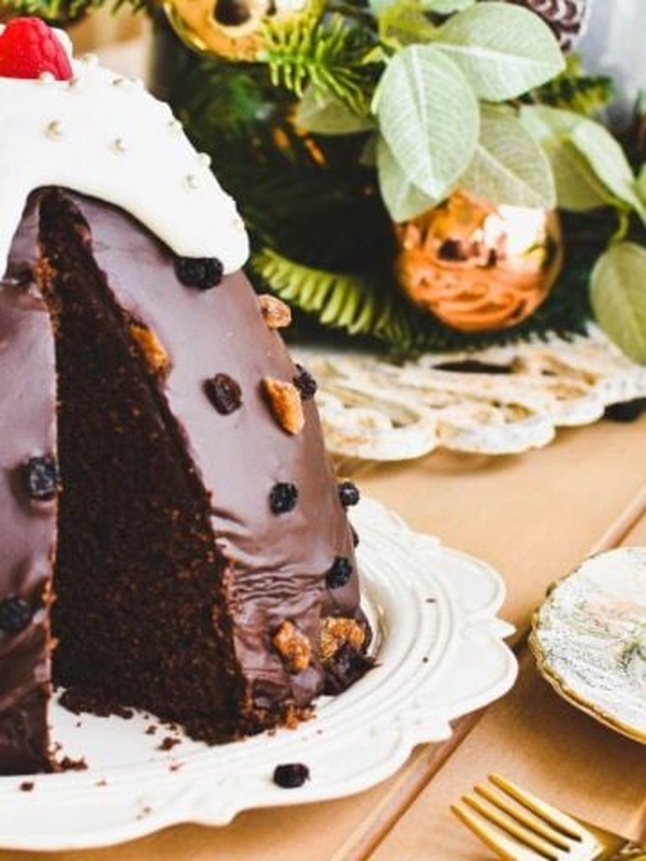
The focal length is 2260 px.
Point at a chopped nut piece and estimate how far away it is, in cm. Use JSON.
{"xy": [286, 404], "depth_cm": 60.8}
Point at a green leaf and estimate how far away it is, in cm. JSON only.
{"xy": [341, 300], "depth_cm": 88.4}
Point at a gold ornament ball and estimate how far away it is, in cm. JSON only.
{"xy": [480, 262], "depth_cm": 84.3}
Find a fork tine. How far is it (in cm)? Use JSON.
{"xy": [541, 808], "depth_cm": 57.2}
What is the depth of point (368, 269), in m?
0.918
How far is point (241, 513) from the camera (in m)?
0.596
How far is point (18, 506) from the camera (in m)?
0.575
